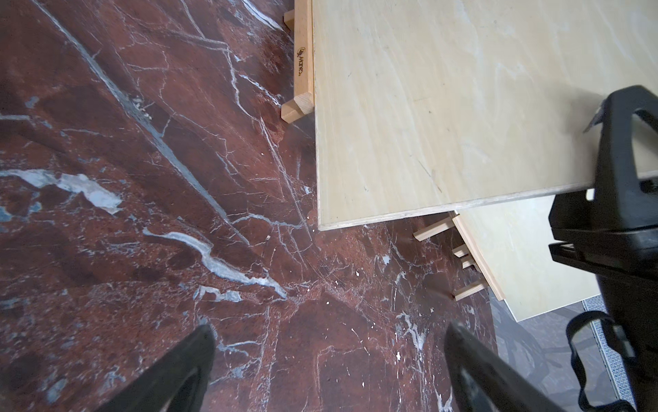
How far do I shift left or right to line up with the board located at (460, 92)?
4.3 inches right
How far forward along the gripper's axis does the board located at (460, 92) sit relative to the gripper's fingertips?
5.8 inches
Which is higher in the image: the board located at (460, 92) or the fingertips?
the board located at (460, 92)
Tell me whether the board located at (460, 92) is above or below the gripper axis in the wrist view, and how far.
3.1 inches up
